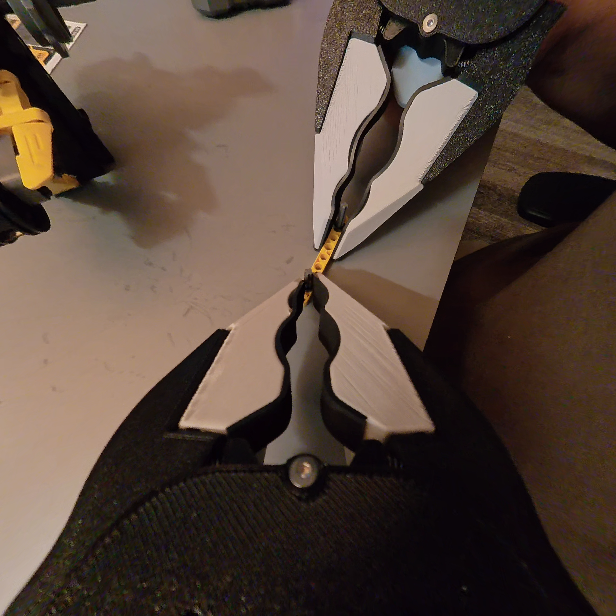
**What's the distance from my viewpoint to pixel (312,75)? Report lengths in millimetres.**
Around 237 millimeters

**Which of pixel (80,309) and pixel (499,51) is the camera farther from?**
Pixel (80,309)

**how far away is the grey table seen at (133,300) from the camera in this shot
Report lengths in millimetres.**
Around 167 millimeters

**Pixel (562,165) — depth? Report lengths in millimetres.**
Around 1159 millimeters

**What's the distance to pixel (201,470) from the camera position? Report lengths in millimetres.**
Around 56 millimeters

